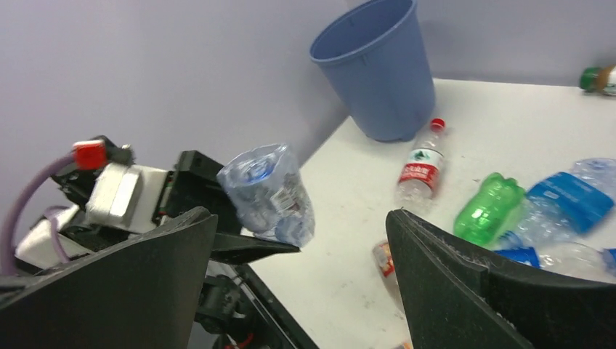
Input: is the surface at (x=434, y=258) further away than 0.051 metres from cam
(yes/no)
Output: yes
Input: Between the surface at (x=123, y=71) and the surface at (x=236, y=21), which is at greater depth? Answer in a sentence.
Output: Of the pair the surface at (x=123, y=71) and the surface at (x=236, y=21), the one farther out is the surface at (x=236, y=21).
Input: In the actual world, the surface at (x=413, y=46) is how far from the surface at (x=434, y=258) (metres)? Answer in a sentence.
Output: A straight line from the surface at (x=413, y=46) to the surface at (x=434, y=258) would be 0.619 metres long.
